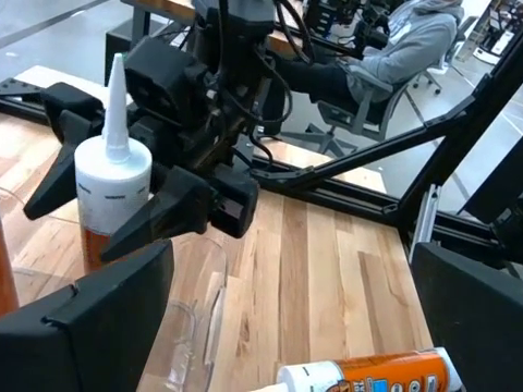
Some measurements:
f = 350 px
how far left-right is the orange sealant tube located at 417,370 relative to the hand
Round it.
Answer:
0.16 metres right.
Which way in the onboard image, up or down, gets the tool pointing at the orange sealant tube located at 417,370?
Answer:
Down.
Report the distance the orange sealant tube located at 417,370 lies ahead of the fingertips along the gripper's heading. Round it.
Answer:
Approx. 0.21 metres.
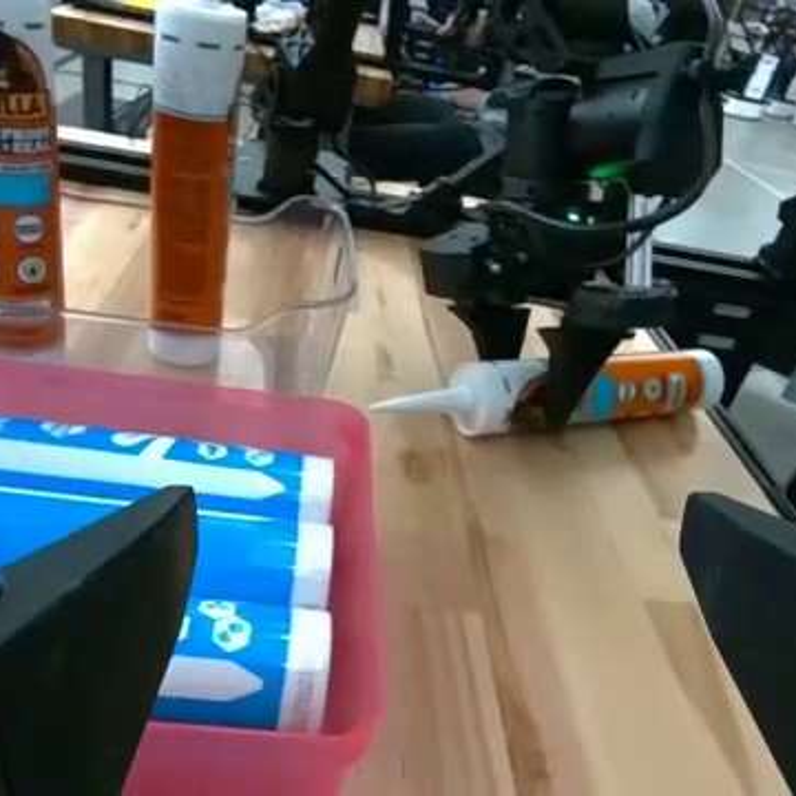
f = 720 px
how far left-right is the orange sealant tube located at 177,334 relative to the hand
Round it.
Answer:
0.12 metres left.
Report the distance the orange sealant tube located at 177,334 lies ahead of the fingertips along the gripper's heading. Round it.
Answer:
Approx. 0.26 metres.
